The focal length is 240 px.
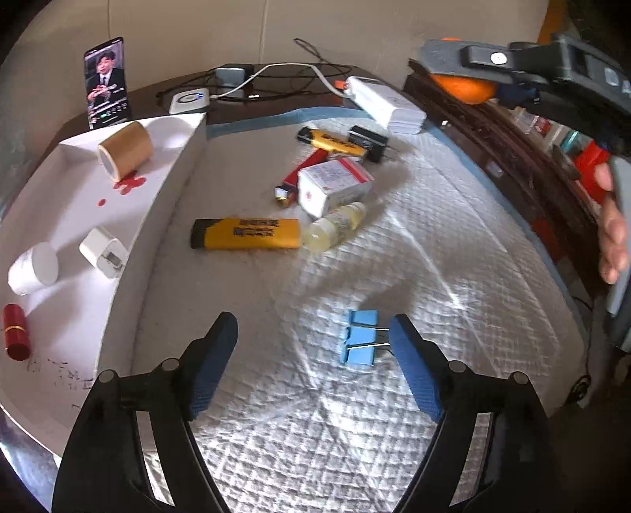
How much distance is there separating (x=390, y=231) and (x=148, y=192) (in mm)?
222

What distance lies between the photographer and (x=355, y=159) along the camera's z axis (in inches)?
8.88

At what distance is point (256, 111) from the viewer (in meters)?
0.289

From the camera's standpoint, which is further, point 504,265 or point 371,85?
point 371,85

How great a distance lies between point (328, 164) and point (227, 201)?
3.44 inches

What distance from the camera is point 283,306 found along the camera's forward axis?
149mm

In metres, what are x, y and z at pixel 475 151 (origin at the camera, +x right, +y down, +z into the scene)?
(0.302, -0.198, 0.346)

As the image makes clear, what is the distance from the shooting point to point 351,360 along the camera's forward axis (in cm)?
12.9

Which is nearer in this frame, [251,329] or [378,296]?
[251,329]

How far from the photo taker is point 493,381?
0.187ft

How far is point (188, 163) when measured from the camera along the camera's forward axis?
0.609ft

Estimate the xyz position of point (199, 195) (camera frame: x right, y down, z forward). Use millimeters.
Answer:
(-98, -54, 189)

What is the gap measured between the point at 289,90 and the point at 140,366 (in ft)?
1.455

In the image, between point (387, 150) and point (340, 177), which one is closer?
point (340, 177)

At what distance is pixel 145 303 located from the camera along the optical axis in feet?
0.435

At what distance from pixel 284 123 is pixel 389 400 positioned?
30.7 centimetres

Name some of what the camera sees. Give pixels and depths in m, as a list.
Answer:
- blue binder clip (361, 337): 0.134 m
- white tray (158, 205): 0.139 m
- yellow lighter (247, 234): 0.160 m

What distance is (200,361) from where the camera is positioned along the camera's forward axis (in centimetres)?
7.1
